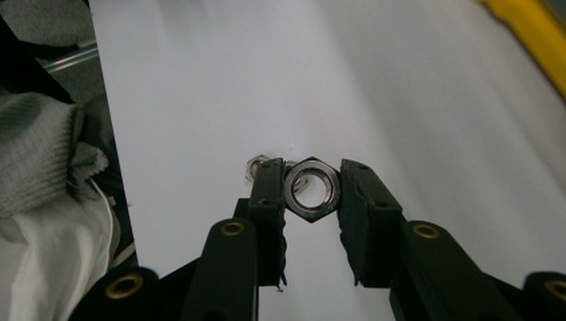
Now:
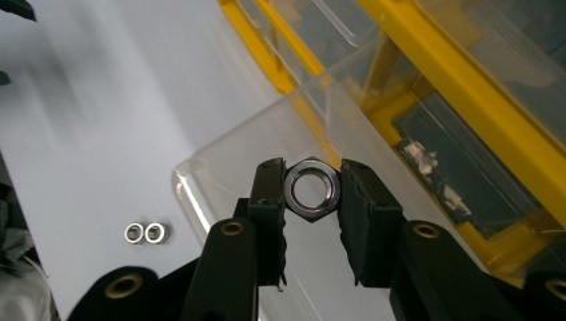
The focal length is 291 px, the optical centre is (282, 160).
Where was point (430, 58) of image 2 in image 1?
out of view
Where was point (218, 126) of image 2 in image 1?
[392, 53]
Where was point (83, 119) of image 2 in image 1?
[202, 17]
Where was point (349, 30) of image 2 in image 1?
out of view
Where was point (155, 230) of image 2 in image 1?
hidden
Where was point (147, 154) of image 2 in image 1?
[285, 73]
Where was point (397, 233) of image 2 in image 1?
on the gripper
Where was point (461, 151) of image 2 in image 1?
out of view
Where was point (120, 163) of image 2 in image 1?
[246, 79]
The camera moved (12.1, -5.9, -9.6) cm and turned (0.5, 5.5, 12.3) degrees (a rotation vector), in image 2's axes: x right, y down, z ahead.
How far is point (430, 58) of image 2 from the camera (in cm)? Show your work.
In image 1: out of view, so can't triangulate
Depth ≈ 10.1 cm
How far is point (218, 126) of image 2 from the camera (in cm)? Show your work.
In image 1: (392, 53)
Lens distortion: small
Corrected for the turn = (392, 53) rotated by (-0.5, -5.5, -12.3) degrees = (337, 41)
Shift in x = 337 - 218 = 119 px
Pixels from centre = 337 - 282 = 55 px
Depth = (focal length × move right - pixels from centre × move ahead) / shift = (291 × 12.1 - 55 × (-9.6)) / 119 = (3521.1 - (-528)) / 119 = 4049.1 / 119 = 34.0 cm
